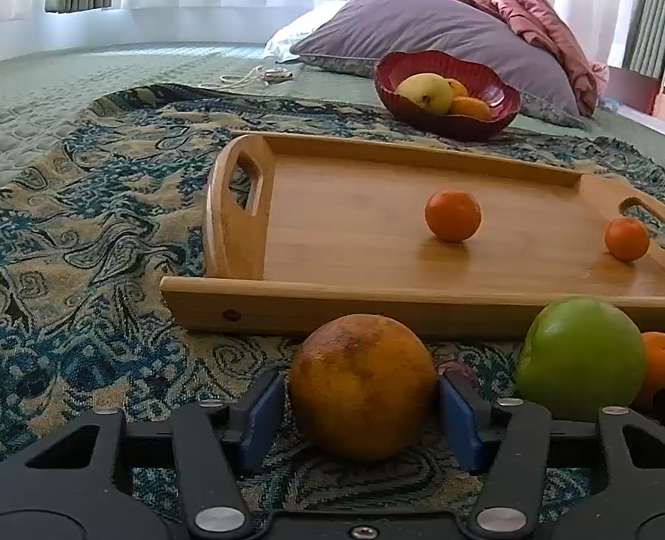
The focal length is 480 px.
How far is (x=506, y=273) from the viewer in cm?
27.4

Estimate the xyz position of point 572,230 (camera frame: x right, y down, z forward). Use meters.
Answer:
(0.189, -0.031, 0.345)

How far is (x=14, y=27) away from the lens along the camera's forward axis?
3.831ft

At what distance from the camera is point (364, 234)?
295mm

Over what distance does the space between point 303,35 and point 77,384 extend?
1.118 metres

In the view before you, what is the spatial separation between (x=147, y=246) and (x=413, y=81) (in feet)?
1.513

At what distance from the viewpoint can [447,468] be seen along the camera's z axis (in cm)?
15.6

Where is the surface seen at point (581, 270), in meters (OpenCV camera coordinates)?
(0.165, 0.001, 0.289)

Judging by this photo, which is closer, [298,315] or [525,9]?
[298,315]

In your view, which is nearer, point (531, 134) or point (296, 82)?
point (531, 134)

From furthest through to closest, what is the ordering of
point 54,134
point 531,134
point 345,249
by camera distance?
point 531,134
point 54,134
point 345,249

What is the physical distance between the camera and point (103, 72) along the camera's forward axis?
87.1cm

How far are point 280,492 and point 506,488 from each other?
0.095 m

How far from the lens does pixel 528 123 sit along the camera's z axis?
832mm

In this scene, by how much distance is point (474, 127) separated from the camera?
586 mm

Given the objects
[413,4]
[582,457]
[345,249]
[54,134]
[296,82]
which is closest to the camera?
[582,457]

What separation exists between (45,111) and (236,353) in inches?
22.97

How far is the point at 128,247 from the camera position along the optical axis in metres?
0.243

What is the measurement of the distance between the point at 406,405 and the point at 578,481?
7.6 cm

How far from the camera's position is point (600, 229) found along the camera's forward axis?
1.169 ft

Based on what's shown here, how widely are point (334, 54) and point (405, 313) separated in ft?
3.157

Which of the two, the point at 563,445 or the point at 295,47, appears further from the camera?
the point at 295,47

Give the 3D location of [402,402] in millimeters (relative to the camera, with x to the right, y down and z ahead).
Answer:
(21, 41, 143)
